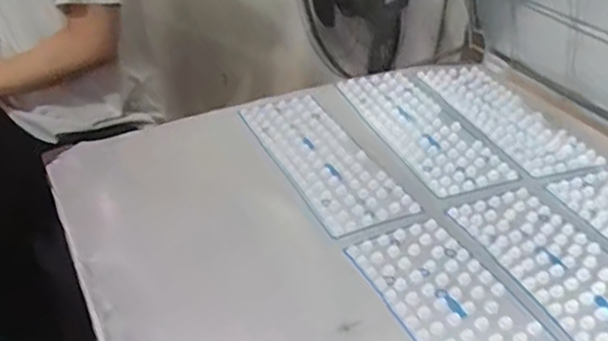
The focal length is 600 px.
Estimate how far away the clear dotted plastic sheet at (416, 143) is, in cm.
74.6
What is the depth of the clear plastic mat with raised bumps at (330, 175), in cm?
71.0
